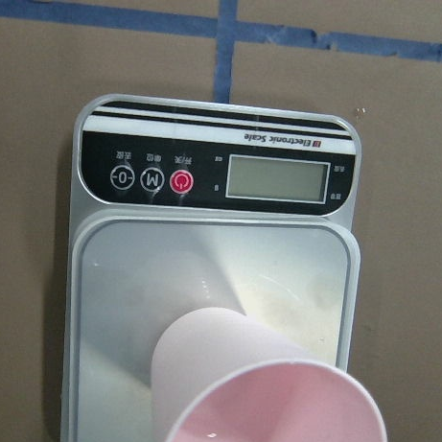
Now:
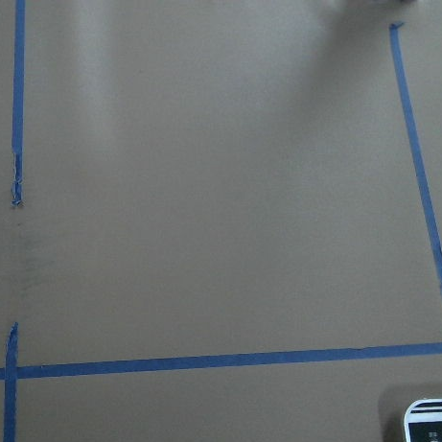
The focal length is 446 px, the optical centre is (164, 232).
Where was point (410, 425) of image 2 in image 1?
[86, 134]
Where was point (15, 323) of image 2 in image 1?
out of view
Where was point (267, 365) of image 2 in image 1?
out of view
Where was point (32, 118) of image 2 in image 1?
out of view
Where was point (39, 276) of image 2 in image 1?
out of view
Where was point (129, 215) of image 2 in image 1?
out of view
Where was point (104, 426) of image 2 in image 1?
out of view
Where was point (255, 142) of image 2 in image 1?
out of view
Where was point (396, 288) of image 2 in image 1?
out of view
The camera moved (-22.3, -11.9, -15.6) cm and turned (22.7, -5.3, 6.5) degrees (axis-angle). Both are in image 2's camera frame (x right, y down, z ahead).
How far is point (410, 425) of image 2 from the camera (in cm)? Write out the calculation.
In image 1: (86, 134)
Lens distortion: small
Corrected for the turn = (86, 134) rotated by (-22.7, 5.3, -6.5) degrees = (128, 320)
Parallax in x = 128 - 410 = -282 px
Pixels from centre = 128 - 164 = -36 px
Depth = (focal length × move right - pixels from centre × move ahead) / parallax = (446 × (-22.3) - (-36) × (-15.6)) / (-282) = (-9945.8 - 561.6) / (-282) = -10507.4 / (-282) = 37.3 cm
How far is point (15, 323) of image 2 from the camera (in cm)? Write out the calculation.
In image 1: out of view, so can't triangulate
Depth ≈ 39.1 cm
